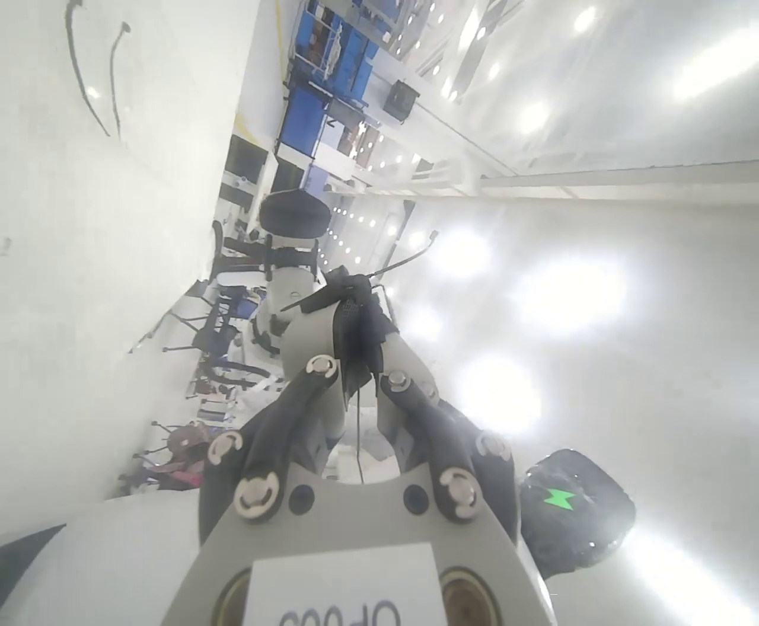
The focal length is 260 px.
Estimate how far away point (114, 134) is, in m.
0.232
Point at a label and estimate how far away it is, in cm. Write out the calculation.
Pixel: (391, 585)
Edges: (250, 584), (439, 584)
Size in pixels = 439 - 250 = 189 px
True size ≈ 3.3 cm
Depth = focal length · true size / size in pixels = 260 · 3.3 / 189 = 4.5 cm
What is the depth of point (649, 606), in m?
2.730
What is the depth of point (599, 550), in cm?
46.0
